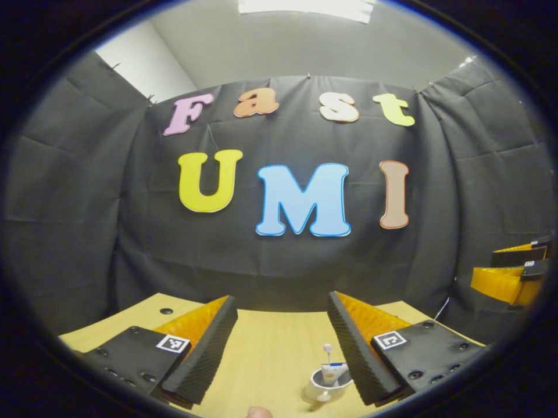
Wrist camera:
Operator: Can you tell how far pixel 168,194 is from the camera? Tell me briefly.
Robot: Somewhere near 65.9 cm.
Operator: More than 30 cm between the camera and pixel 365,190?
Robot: Yes
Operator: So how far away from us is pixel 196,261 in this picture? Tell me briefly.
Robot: Estimated at 63.7 cm.
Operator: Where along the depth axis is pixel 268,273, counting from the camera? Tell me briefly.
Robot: Approximately 62.1 cm.
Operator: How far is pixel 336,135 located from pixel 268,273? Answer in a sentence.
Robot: I'd say 61.9 cm.
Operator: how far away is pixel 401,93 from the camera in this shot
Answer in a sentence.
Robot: That's 57.5 cm.
